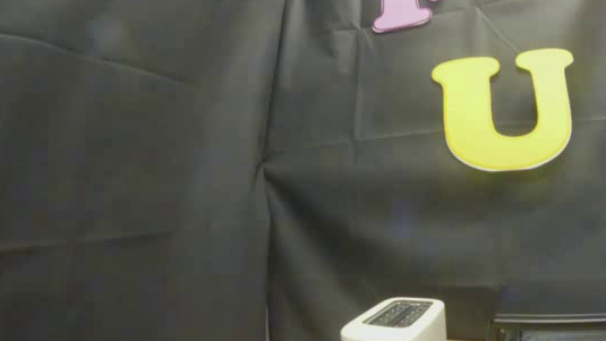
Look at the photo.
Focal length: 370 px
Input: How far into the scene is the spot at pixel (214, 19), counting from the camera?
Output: Roughly 98.4 centimeters.
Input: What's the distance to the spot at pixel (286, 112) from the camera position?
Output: I'd estimate 110.6 centimeters.
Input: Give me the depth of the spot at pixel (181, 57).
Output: The spot at pixel (181, 57) sits about 88.2 centimeters away.
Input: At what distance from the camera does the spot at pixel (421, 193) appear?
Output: The camera is 83.0 centimeters from the spot at pixel (421, 193).
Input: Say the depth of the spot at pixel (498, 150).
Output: That's 72.9 centimeters.
